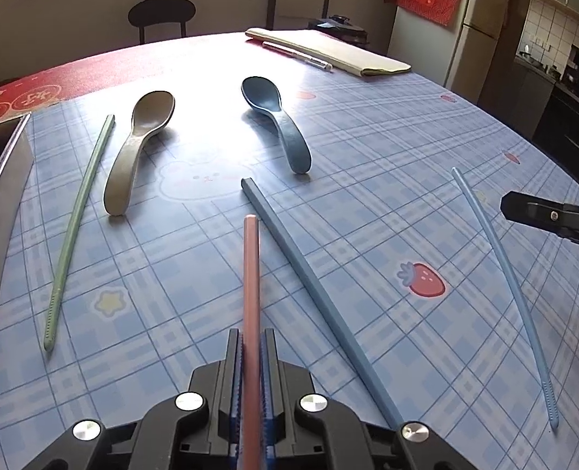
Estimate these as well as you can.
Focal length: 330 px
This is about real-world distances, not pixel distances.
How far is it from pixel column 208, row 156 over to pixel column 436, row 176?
0.187 m

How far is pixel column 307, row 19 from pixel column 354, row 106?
1.426 m

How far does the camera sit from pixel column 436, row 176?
0.264 m

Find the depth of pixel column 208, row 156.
0.233 m

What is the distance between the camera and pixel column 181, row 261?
0.162 m

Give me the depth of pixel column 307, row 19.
1.421 m

